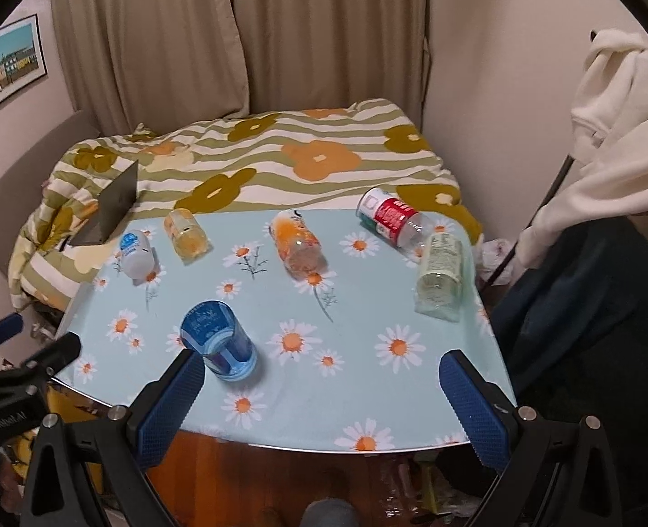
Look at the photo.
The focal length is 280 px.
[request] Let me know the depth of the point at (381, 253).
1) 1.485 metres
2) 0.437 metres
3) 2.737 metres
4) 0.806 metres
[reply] 2)
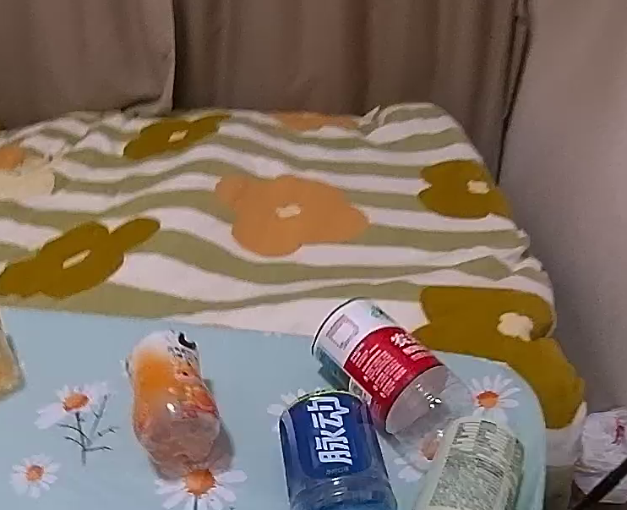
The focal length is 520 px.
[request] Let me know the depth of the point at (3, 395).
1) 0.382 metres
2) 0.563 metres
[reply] 1)
